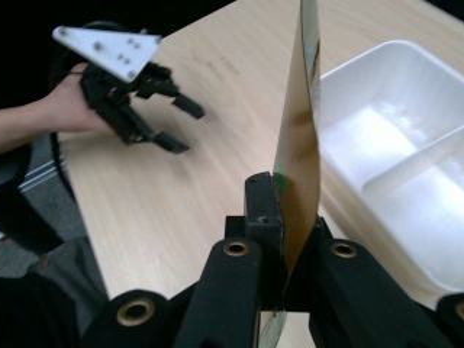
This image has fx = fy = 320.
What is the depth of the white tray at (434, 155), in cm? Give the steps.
Real size ≈ 22.7 cm
Edges: (432, 55), (432, 287)
Apparent size = 287 - 55 = 232 px
Depth = focal length * real size / apparent size = 320 * 22.7 / 232 = 31.3 cm
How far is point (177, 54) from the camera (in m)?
0.530
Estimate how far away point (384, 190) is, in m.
0.339
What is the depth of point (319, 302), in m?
0.070
